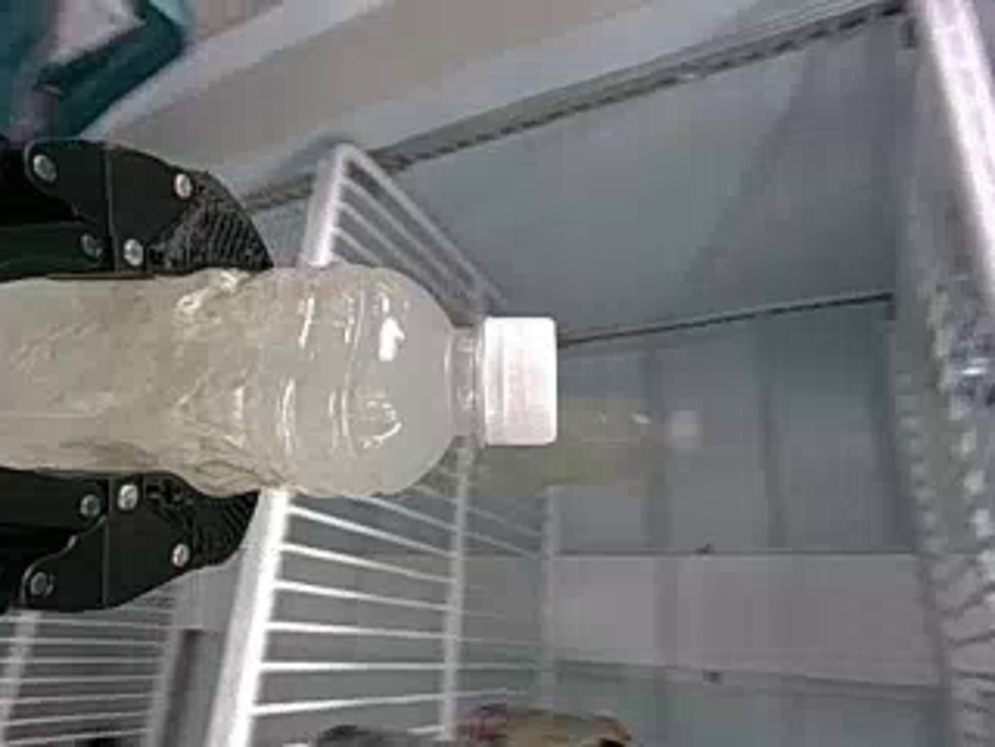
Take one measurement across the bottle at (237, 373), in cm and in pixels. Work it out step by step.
Physical size: about 4.8 cm
Edges: (237, 275), (237, 490)
Size in the image = 490 - 275 = 215 px
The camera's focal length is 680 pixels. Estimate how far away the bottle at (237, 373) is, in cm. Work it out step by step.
Distance = focal length * physical size / size in the image = 680 * 4.8 / 215 = 15.2 cm
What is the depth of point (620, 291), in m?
0.53
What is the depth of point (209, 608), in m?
0.74
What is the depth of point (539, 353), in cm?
15.2
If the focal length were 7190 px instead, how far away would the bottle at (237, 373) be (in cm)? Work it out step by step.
Distance = focal length * physical size / size in the image = 7190 * 4.8 / 215 = 160.5 cm
